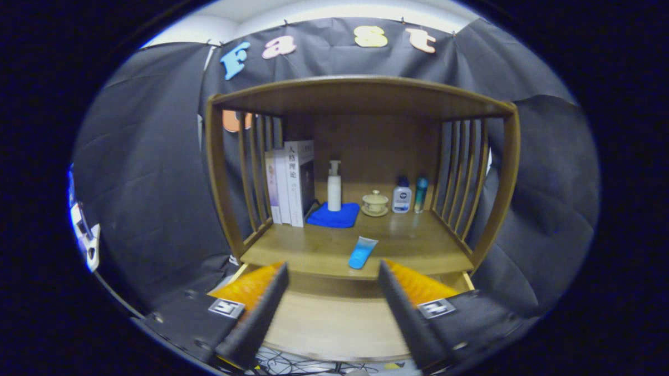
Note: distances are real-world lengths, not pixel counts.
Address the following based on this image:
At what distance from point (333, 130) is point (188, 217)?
1.060m

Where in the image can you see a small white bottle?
[401,196]

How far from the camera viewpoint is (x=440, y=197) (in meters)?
0.530

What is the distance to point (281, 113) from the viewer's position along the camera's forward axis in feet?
1.496

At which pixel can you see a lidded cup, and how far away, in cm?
(375, 203), 53.9 cm

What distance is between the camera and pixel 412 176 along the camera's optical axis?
1.883ft

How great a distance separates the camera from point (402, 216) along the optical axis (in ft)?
1.867

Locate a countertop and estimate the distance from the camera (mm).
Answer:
(410, 244), 400 mm

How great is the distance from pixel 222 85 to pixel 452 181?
1.352 m

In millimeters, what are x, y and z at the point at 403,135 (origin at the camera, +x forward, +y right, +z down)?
(537, 227, -201)

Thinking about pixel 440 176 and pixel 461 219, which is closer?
pixel 461 219

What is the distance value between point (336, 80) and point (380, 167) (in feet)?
1.389

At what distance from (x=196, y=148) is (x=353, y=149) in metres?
0.995

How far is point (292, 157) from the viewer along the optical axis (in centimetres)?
43.8

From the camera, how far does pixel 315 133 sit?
1.879 ft

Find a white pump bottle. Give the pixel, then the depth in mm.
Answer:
(334, 186), 578 mm

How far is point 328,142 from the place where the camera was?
57.9cm

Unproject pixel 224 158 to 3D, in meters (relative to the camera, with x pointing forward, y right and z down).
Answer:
(0.288, -0.209, -0.066)

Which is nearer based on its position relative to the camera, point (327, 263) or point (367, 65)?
point (327, 263)

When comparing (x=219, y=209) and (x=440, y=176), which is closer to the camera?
(x=219, y=209)

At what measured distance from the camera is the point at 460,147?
1.244ft

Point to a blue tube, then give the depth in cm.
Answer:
(362, 252), 34.1 cm

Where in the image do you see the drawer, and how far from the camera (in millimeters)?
(337, 323), 273 millimeters
